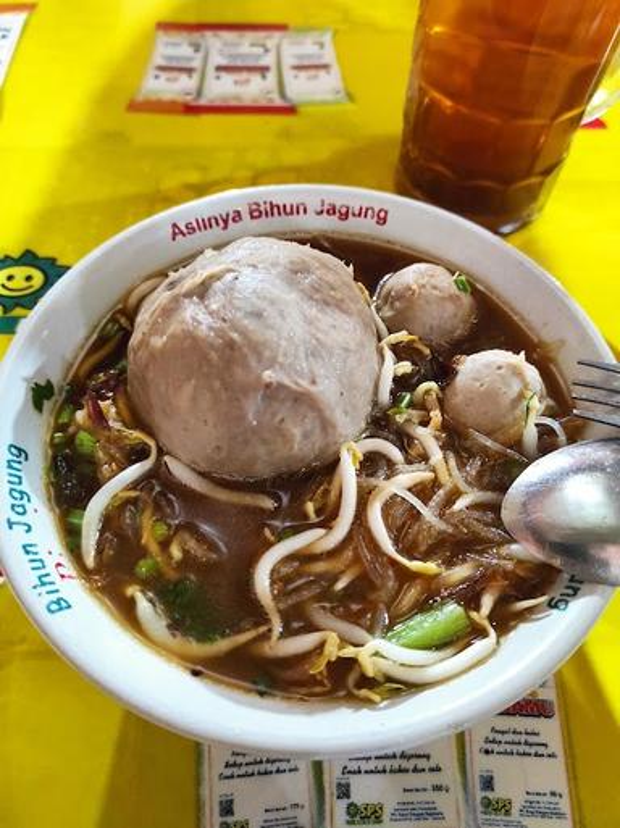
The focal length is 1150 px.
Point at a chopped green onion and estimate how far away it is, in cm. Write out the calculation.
Location: (431, 627)
Edge pixels: (388, 639), (469, 617)
Size in the image = √((469 - 388)² + (639 - 617)²) = 84 px
True size ≈ 2.7 cm
Depth = focal length × true size / size in the image = 1150 × 2.7 / 84 = 37.0 cm
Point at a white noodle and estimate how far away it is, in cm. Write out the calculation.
Location: (107, 496)
Edge pixels: (83, 559), (149, 438)
Size in the image = √((149 - 83)² + (559 - 438)²) = 138 px
True size ≈ 4.7 cm
Depth = focal length × true size / size in the image = 1150 × 4.7 / 138 = 39.2 cm
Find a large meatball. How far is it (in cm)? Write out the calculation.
Location: (254, 360)
Edge pixels: (138, 405), (370, 315)
Size in the image = √((370 - 138)² + (405 - 315)²) = 249 px
True size ≈ 8.4 cm
Depth = focal length × true size / size in the image = 1150 × 8.4 / 249 = 38.8 cm
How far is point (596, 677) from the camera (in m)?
0.40
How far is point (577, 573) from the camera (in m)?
0.37
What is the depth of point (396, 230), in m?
0.47
